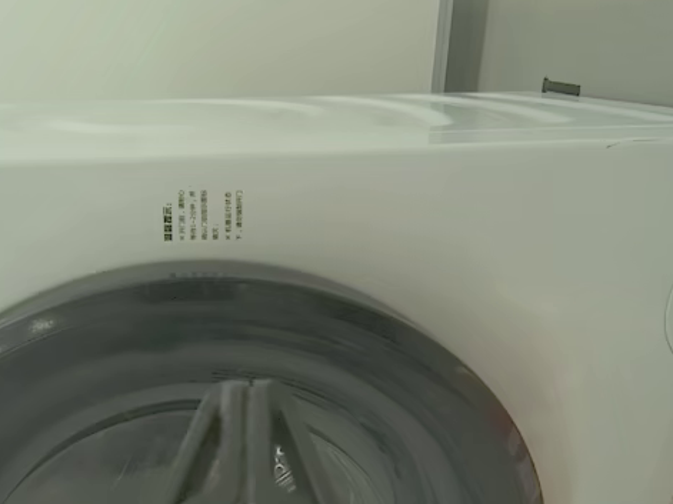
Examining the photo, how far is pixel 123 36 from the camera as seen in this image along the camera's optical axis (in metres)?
1.04

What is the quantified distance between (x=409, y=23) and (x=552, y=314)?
72.0 cm

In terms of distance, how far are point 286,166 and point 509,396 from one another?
8.66 inches

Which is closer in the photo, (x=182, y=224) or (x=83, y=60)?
(x=182, y=224)

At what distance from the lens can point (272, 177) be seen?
42.9 cm

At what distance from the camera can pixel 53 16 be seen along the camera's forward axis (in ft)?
3.34

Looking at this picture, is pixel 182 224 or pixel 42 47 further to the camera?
pixel 42 47

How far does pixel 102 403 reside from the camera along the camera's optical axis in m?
0.43

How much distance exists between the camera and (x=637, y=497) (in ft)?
1.76

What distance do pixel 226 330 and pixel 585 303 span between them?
24.1 centimetres

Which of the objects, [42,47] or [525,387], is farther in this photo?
[42,47]

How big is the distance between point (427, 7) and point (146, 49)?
40.5 cm

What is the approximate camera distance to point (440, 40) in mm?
1124

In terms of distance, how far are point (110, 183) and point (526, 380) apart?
0.988 feet

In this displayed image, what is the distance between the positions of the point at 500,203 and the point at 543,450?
18.4 centimetres

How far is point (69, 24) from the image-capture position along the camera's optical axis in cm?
102.5

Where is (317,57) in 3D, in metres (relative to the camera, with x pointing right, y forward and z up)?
(-0.029, 1.084, 0.272)

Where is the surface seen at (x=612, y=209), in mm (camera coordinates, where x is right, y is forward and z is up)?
(175, 478, 25)

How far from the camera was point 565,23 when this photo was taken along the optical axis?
2.979ft

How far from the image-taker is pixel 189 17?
104.9 cm

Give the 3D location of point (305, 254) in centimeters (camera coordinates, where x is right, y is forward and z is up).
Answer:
(-1.9, 44.0, -0.3)
